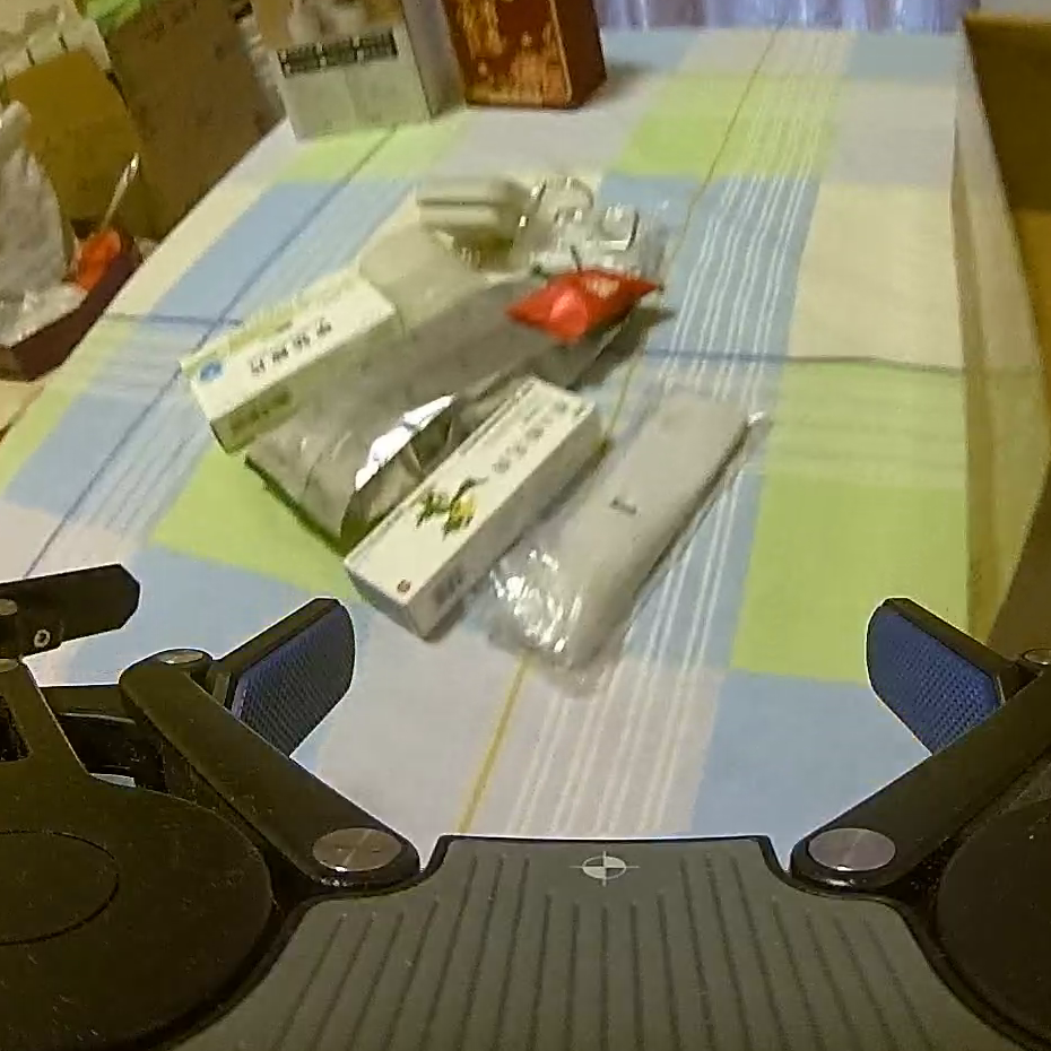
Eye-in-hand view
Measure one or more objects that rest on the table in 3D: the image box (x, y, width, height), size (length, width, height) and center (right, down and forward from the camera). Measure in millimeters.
1. clear plastic wrapped package: [489, 390, 263, 285]; [142, 49, 19]; [41, -4, 339] mm
2. clear plastic wrapped package: [247, 281, 375, 268]; [162, 75, 37]; [-45, -57, 392] mm

